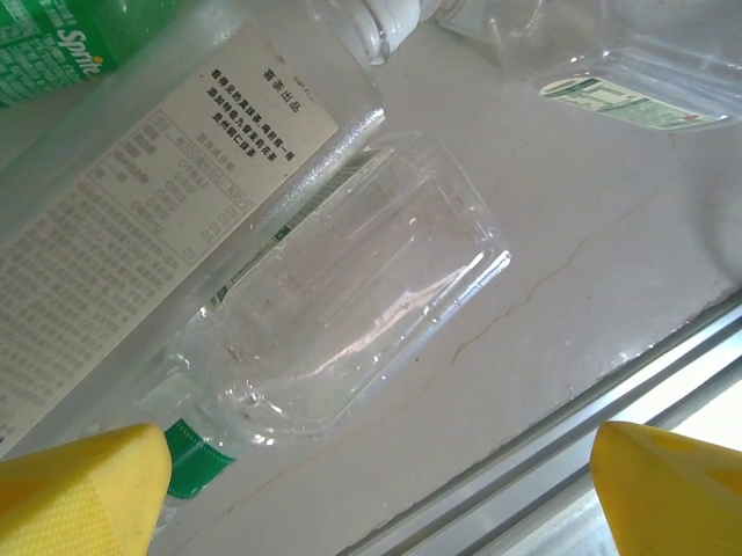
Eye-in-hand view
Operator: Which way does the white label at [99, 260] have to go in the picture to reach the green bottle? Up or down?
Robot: up
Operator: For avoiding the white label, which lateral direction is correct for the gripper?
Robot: right
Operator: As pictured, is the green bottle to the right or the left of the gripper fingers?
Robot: left
